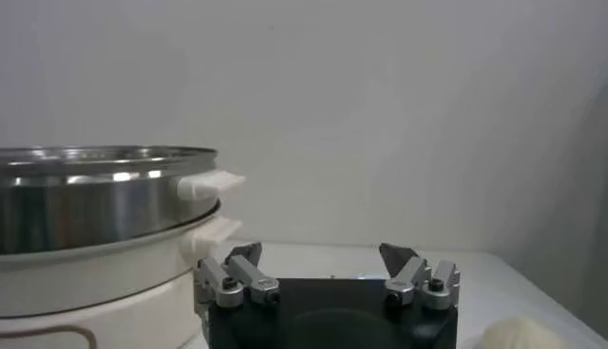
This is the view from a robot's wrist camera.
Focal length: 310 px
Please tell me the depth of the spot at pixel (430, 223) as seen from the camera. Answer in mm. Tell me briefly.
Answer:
Roughly 665 millimeters.
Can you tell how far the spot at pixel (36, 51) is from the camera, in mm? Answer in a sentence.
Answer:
Its depth is about 702 millimeters.
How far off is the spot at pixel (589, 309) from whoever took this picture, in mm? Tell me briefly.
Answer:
Looks like 657 millimeters.
